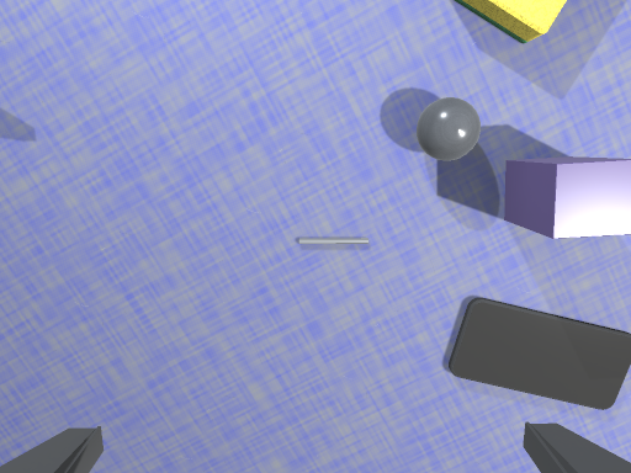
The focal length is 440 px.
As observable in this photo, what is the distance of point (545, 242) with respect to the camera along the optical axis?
34.7 cm

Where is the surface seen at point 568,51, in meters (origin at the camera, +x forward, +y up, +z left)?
(0.319, 0.133, -0.182)

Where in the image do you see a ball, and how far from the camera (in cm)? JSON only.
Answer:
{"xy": [447, 128], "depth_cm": 28.8}

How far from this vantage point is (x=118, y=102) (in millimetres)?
325

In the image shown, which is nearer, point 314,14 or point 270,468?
point 314,14

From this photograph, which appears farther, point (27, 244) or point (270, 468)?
point (270, 468)

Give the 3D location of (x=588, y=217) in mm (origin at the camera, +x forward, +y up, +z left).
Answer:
(270, 12, -166)

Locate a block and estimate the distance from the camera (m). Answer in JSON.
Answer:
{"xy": [569, 196], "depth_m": 0.268}

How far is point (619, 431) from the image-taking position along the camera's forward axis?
38.0cm

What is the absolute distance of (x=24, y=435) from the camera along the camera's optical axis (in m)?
0.378

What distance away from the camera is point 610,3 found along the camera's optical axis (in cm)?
31.3

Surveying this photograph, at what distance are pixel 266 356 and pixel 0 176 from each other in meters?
0.246

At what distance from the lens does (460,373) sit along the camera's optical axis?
0.359m

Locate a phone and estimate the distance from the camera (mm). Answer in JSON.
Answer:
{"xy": [541, 354], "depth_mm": 356}

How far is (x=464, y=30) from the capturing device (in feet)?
1.037

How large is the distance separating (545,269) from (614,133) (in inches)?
4.41

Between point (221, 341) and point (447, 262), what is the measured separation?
0.193m

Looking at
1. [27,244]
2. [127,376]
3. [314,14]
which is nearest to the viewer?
[314,14]

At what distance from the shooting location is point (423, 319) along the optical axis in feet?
1.178
